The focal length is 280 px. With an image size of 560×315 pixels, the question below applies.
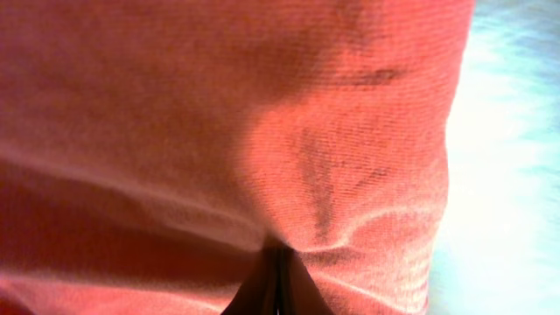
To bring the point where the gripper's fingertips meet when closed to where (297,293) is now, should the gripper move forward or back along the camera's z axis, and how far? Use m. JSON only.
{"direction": "back", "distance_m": 0.033}

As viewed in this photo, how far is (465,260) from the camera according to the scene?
11.0cm

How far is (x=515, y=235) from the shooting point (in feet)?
0.330

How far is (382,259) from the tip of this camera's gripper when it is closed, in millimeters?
37

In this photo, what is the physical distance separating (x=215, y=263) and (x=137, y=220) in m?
0.032

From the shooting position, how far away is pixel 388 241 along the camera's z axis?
95 mm

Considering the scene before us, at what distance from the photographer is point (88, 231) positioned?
102 millimetres

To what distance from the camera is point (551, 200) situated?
88 millimetres

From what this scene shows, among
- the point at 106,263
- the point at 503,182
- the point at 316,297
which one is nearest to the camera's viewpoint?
the point at 316,297

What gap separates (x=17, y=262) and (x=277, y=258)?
0.322ft

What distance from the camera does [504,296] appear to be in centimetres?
13.2

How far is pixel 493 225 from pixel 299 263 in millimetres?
70

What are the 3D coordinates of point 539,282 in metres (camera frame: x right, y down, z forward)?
(0.115, 0.055, 0.123)

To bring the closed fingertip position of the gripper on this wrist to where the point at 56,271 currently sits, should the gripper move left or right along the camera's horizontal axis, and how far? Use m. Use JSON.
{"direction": "left", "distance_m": 0.082}

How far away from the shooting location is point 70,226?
0.102 meters

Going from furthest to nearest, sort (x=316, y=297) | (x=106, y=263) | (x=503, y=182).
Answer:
(x=106, y=263), (x=503, y=182), (x=316, y=297)

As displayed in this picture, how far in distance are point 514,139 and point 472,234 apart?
0.042 meters

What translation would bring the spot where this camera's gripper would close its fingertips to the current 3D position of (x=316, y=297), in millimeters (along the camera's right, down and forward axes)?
(9, -5, -34)

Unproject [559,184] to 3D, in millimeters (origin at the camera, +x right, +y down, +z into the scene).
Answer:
(84, 8, 84)

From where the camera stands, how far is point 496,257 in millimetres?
110

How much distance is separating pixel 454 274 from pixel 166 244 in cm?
11.7

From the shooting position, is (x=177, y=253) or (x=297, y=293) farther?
(x=177, y=253)

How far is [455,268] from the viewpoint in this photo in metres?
0.114

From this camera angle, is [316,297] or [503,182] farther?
[503,182]

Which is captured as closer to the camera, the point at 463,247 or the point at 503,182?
the point at 503,182

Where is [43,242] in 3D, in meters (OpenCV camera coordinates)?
(-0.085, 0.031, 0.102)
